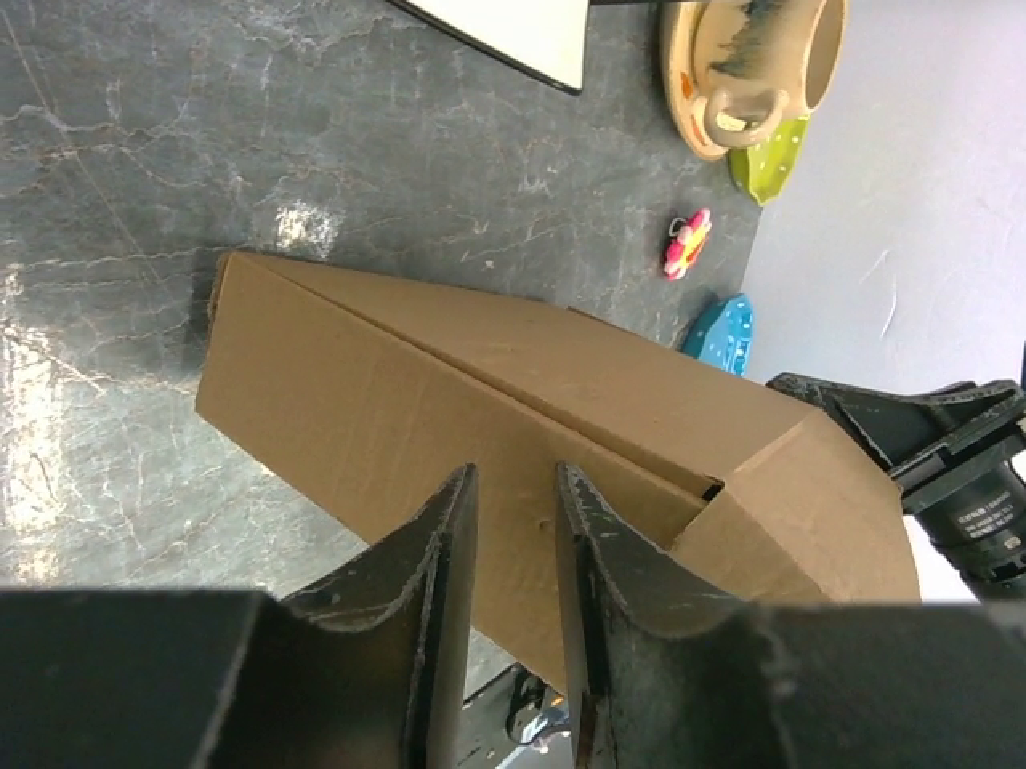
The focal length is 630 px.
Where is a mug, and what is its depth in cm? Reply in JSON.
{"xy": [767, 55], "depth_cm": 42.3}
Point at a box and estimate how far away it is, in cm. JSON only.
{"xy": [361, 383], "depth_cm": 19.4}
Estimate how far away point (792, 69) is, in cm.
42.1
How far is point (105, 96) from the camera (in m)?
0.193
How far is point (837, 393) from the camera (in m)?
0.367
